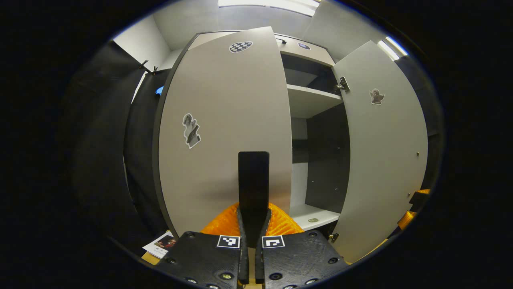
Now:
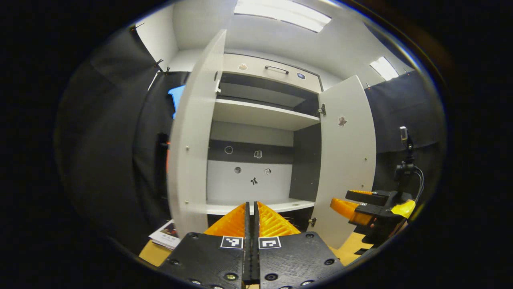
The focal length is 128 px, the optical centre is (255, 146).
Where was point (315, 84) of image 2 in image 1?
[324, 56]
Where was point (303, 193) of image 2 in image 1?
[324, 199]
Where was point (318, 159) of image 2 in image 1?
[344, 154]
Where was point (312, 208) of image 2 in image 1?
[335, 223]
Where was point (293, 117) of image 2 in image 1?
[306, 97]
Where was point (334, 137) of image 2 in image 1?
[366, 122]
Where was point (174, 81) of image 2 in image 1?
[162, 79]
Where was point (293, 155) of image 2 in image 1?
[308, 150]
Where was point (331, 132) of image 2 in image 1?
[361, 114]
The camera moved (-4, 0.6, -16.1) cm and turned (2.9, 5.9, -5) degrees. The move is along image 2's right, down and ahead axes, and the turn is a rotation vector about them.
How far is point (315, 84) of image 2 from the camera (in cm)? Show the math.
Same point in image 1: (324, 56)
Lens distortion: too large to triangulate
Estimated depth ≈ 46.0 cm
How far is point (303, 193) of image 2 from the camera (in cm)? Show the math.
Same point in image 1: (324, 199)
Lens distortion: too large to triangulate
Estimated depth ≈ 58.9 cm
